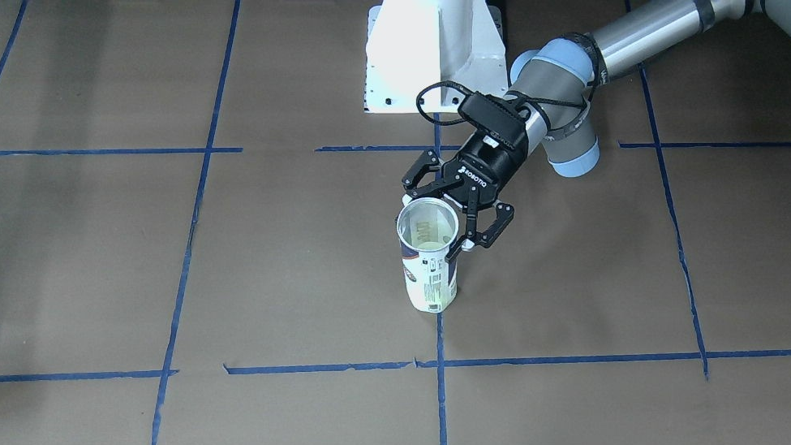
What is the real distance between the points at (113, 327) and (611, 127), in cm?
88.5
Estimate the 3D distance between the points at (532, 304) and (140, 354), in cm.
58.7
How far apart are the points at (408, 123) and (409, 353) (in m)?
0.44
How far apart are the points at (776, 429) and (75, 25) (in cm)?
142.5
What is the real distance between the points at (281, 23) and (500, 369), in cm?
81.5
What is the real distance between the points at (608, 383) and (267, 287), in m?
0.54
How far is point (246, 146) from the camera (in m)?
0.98
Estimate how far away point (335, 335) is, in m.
0.85
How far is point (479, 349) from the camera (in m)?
0.84
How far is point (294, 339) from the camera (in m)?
0.84
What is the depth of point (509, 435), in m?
0.79
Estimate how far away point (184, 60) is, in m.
1.06
